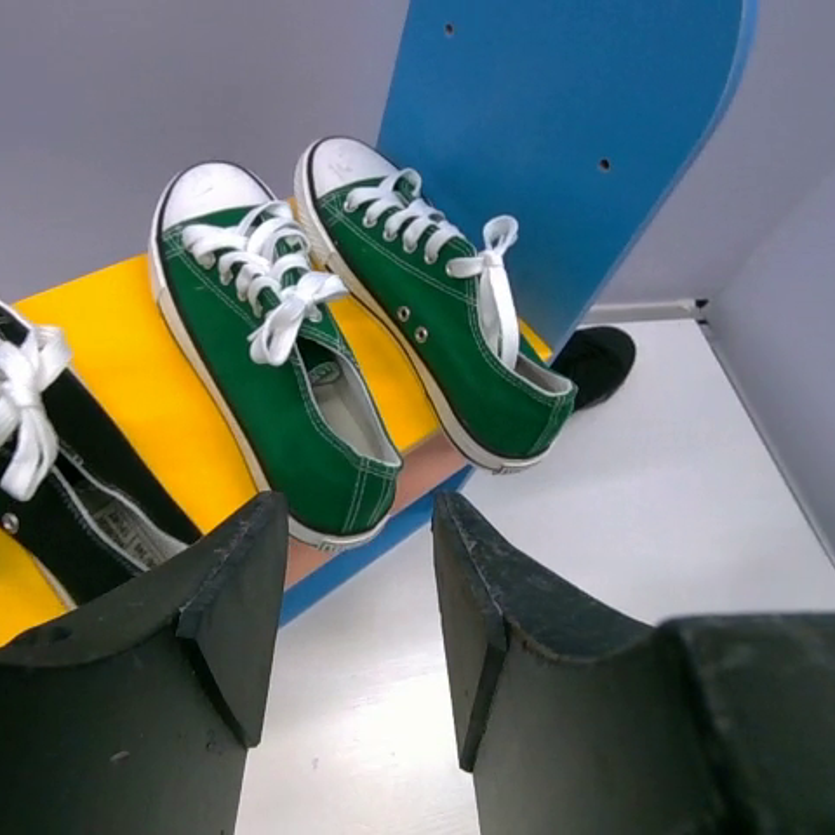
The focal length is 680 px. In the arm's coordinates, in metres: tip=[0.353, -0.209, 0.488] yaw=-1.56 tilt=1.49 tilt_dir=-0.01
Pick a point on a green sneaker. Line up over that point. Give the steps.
Green sneaker: pixel (440, 294)
Spot straight below the gripper: (247, 780)
Offset right in the image: about 0.067 m
Offset up in the image: about 0.205 m
Image right, in the arm's axes = (cos(yaw), sin(yaw)) = (cos(-1.56), sin(-1.56)) = (0.011, -1.000)
Image up, in the arm's axes = (-sin(yaw), cos(yaw)) = (1.000, 0.011)
Move = offset right * image right + offset up * image up = 0.067 * (0.011, -1.000) + 0.205 * (1.000, 0.011) = (0.206, -0.065) m
Target = tip + move = (0.353, -0.209) + (0.206, -0.065) = (0.559, -0.274) m
Distance to move = sqrt(0.206^2 + (-0.065)^2) = 0.216 m
Lined up to begin with (within 0.02 m)? 0.216 >= 0.02, so no
